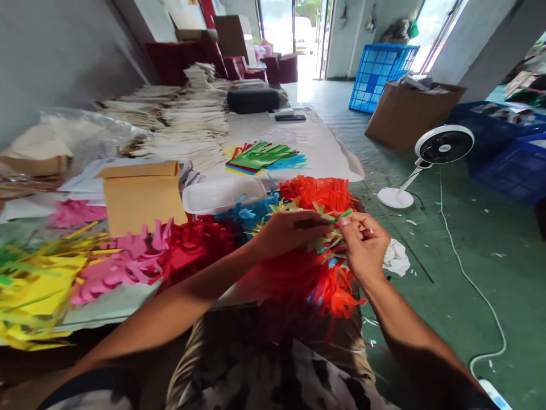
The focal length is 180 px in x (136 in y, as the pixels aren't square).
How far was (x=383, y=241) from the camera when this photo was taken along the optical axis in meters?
0.24

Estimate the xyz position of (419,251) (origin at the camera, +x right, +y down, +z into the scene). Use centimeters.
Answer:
(106.0, 44.8, 115.5)

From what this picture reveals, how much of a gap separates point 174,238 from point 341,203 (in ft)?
1.32

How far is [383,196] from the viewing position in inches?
57.26

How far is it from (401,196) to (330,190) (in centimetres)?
135.8

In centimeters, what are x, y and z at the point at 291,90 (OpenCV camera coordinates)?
(18.0, -140.6, 165.8)

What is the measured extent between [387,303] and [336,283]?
95 millimetres

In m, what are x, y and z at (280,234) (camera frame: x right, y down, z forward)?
(0.012, 0.057, 0.260)

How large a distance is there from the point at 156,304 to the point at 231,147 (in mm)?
671

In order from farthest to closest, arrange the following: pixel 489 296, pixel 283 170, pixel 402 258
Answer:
pixel 489 296
pixel 283 170
pixel 402 258

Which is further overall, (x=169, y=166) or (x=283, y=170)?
(x=283, y=170)

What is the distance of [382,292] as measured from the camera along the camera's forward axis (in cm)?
23.7

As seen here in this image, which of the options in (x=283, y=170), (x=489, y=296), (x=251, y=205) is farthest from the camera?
(x=489, y=296)

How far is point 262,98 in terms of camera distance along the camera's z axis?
1013mm

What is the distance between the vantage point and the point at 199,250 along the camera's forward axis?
401 mm

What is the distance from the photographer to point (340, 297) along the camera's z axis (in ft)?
0.98

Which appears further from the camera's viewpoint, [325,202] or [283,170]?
[283,170]

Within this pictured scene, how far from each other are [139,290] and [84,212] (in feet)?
1.16

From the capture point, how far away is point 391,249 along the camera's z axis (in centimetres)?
35.5

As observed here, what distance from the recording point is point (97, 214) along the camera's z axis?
0.56m

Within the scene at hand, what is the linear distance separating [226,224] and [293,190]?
21.3 centimetres

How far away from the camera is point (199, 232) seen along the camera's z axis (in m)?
0.41

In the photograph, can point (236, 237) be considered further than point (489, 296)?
No
